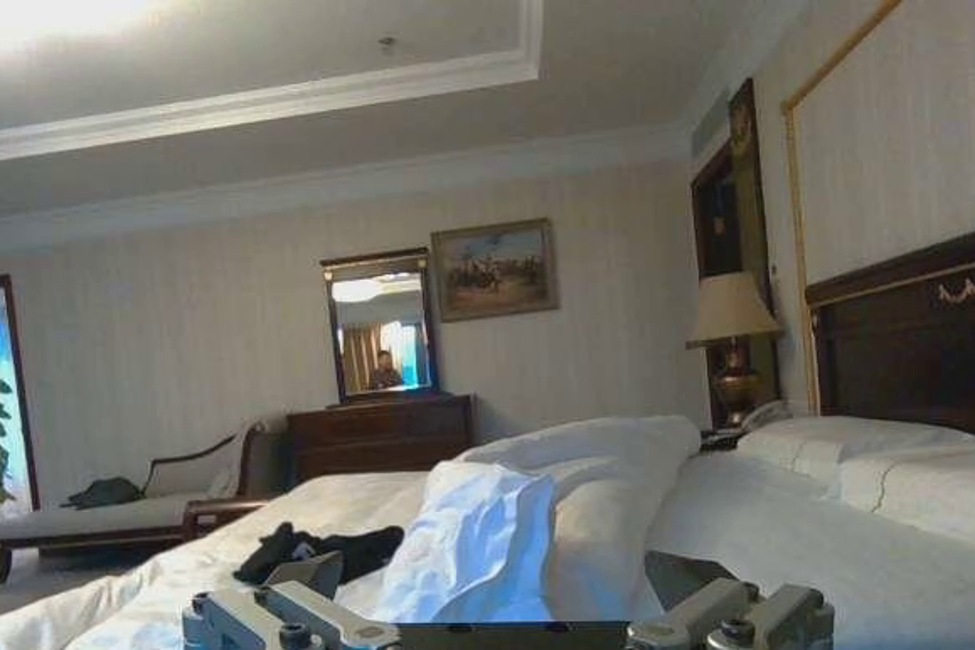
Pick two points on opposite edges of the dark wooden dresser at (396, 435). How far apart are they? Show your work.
Real span ≈ 111.7 cm
Edge pixels: (291, 445), (472, 428)
Span in the image = sqrt((472 - 291)^2 + (445 - 428)^2) = 182 px
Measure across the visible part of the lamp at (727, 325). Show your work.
Real span ≈ 54.0 cm
Edge pixels: (704, 280), (758, 385)
Span in the image = sqrt((758 - 704)^2 + (385 - 280)^2) = 118 px
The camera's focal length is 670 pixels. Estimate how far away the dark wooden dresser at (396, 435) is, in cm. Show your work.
Depth = focal length * real span / span in the image = 670 * 111.7 / 182 = 411.2 cm
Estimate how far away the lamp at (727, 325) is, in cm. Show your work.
Depth = focal length * real span / span in the image = 670 * 54.0 / 118 = 306.6 cm
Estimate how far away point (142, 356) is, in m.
4.61
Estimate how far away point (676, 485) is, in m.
1.95
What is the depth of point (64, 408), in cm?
466.1
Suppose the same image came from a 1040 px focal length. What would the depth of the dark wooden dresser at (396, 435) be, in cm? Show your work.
Depth = focal length * real span / span in the image = 1040 * 111.7 / 182 = 638.3 cm
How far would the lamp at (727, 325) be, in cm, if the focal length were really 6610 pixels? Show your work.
Depth = focal length * real span / span in the image = 6610 * 54.0 / 118 = 3024.9 cm
